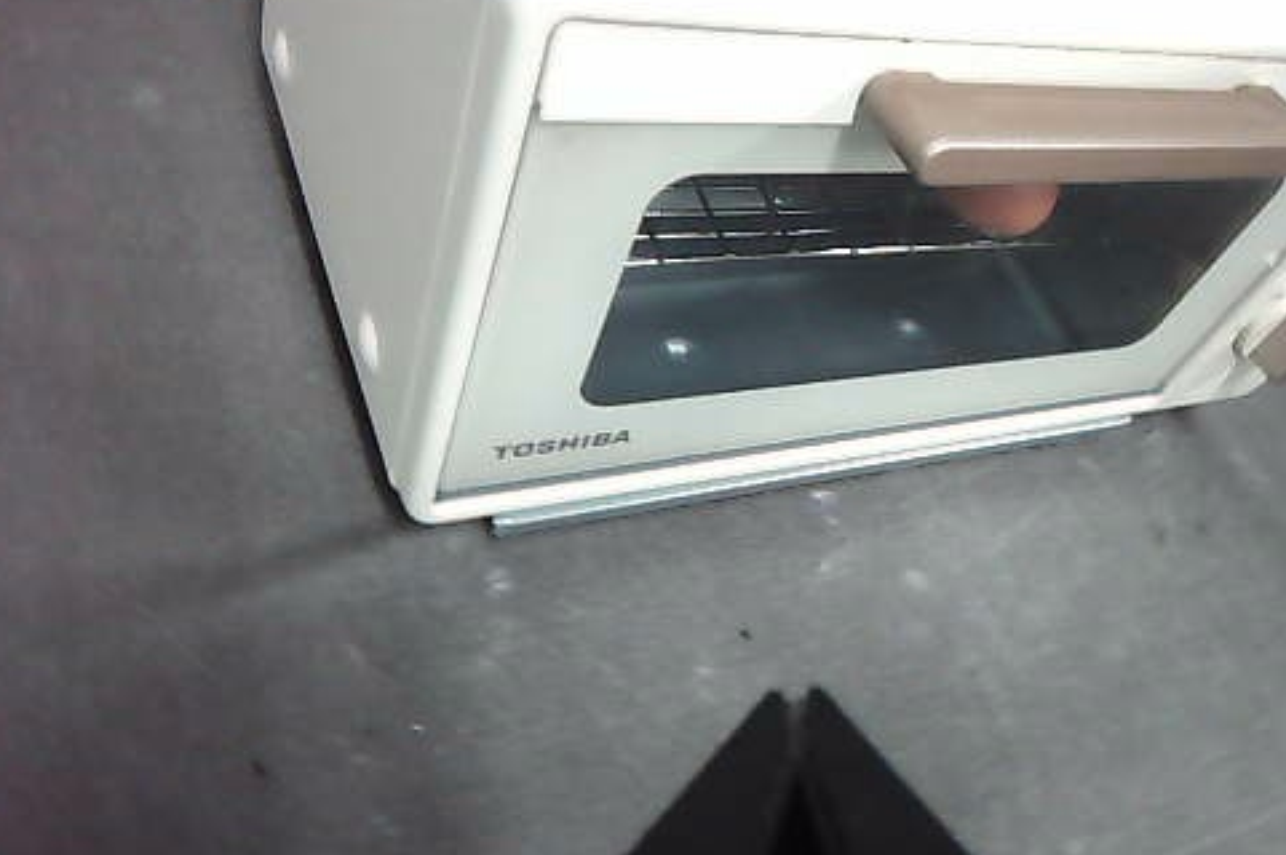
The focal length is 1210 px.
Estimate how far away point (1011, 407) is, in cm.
45.4
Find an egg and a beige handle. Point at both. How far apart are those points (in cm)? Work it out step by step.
Egg: pixel (1003, 209), depth ≈ 34.4 cm
Beige handle: pixel (1092, 129), depth ≈ 28.5 cm
Difference in the image plane ≈ 1.3 cm
Depth difference = 34.4 - 28.5 = 5.9 cm
Distance = sqrt(difference in the image plane^2 + depth difference^2) = sqrt(1.3^2 + 5.9^2) = 6.0 cm
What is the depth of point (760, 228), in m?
0.496
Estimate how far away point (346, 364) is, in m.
0.404
